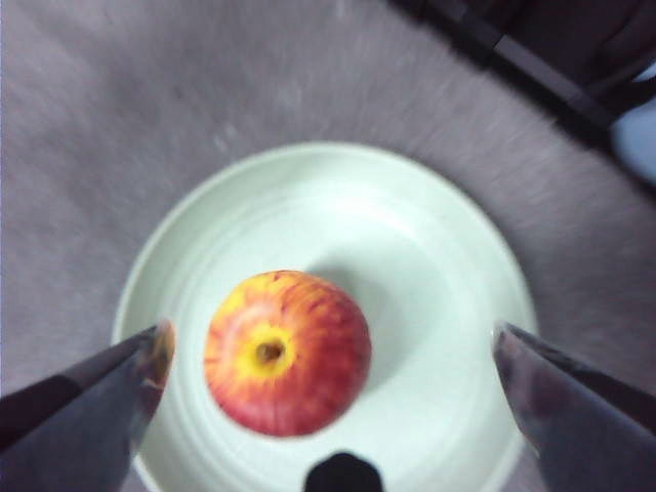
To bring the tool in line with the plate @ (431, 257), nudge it right.
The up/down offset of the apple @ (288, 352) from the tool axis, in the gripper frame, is 2.4 cm down.
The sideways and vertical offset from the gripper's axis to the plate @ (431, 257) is 4.9 cm right and 2.0 cm down.
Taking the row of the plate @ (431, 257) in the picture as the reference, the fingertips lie below it.
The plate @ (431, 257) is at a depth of 23.9 cm.
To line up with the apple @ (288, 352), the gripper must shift left.
